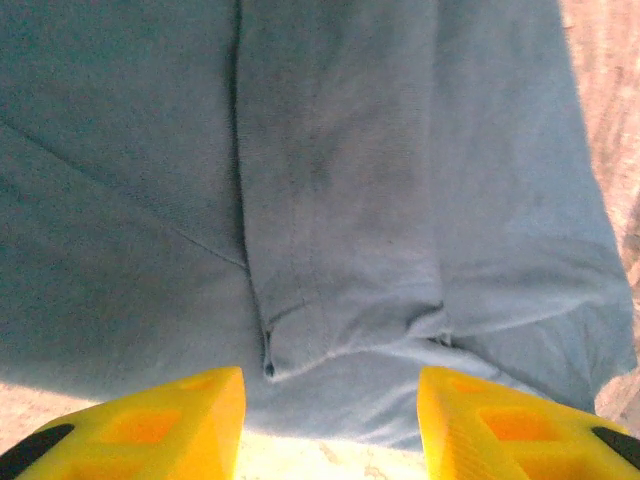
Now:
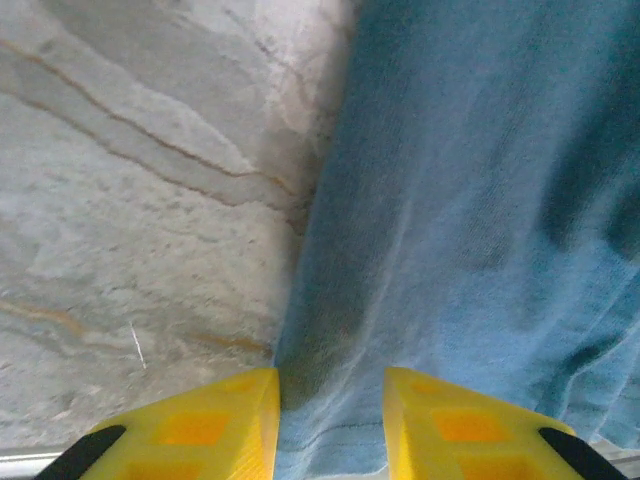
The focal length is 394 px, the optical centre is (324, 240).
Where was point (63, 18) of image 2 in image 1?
out of view
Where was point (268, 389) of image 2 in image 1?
on the gripper
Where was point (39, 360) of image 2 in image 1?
out of view
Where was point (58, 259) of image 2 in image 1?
out of view
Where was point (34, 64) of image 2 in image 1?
out of view
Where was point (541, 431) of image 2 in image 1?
on the gripper
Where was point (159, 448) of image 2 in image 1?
on the gripper
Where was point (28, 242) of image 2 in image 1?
out of view
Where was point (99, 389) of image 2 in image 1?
out of view
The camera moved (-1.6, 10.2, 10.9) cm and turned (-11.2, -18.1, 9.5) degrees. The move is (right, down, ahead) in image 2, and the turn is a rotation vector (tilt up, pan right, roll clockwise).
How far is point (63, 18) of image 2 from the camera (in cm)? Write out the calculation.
Match in image 1: out of view, so can't triangulate
Estimated depth ≈ 5.2 cm
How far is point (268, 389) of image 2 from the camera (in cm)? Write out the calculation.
Match in image 1: it moves with the camera, so can't triangulate
Estimated depth ≈ 7.9 cm
